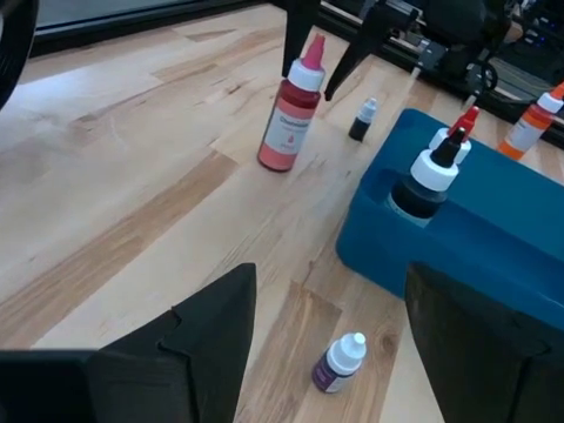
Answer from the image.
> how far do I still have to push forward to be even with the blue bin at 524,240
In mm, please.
272
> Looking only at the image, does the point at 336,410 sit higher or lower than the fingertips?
lower
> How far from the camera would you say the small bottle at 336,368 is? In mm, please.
200
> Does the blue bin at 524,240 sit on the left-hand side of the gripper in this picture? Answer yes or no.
no
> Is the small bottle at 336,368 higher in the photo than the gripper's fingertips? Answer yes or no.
no
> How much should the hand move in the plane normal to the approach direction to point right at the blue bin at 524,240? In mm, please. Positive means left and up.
[-228, -106]
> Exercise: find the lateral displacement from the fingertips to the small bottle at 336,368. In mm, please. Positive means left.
-10
